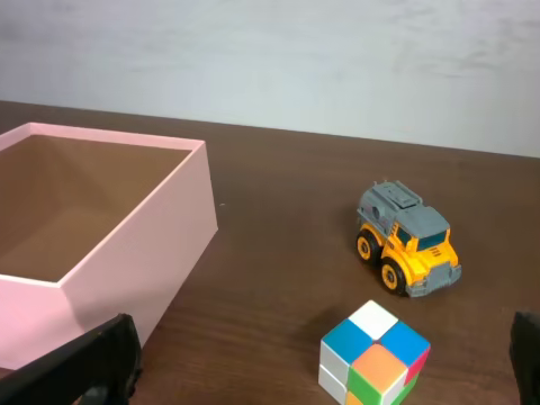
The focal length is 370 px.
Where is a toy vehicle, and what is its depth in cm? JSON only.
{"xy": [404, 232], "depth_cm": 30.6}
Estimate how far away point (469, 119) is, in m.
0.587
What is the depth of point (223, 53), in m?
0.590
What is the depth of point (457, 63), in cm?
54.8
